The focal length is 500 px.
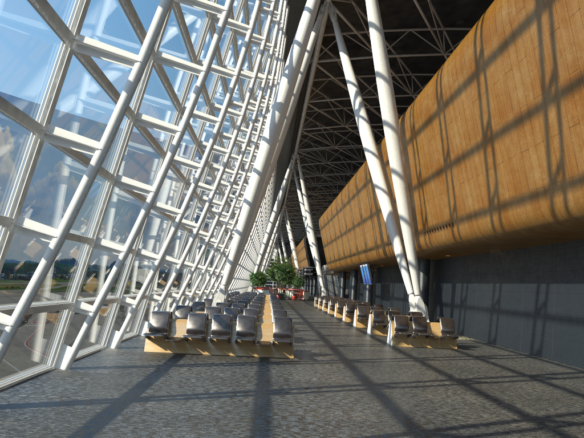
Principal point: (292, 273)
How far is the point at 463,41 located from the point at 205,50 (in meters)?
6.42

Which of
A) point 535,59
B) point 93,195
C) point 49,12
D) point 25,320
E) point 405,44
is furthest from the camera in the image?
point 405,44

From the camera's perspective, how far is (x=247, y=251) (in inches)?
1503

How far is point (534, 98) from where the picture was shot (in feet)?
32.5

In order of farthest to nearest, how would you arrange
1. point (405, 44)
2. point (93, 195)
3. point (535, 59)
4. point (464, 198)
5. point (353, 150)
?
1. point (353, 150)
2. point (405, 44)
3. point (464, 198)
4. point (535, 59)
5. point (93, 195)

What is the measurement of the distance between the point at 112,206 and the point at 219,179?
17.2 ft

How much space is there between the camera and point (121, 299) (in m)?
11.2

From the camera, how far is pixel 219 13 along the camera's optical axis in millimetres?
8666

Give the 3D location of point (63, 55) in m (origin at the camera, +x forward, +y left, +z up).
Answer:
(5.84, 2.65, 2.54)

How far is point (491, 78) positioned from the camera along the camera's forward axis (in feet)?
37.4

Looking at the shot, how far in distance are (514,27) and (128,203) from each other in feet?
27.8

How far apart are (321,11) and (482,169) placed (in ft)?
46.7

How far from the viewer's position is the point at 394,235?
2044 centimetres

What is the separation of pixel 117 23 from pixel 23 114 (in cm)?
249

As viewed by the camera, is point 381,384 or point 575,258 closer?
point 381,384

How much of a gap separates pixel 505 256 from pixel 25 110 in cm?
1421

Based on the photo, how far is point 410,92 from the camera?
36.0 metres

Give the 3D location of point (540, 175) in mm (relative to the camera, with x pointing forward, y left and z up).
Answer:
(10225, -5051, 1997)

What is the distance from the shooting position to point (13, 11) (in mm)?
4776

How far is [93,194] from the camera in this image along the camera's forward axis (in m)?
8.02

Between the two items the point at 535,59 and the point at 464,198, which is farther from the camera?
the point at 464,198

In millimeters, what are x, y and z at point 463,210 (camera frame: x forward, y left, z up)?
(14285, -4885, 1786)
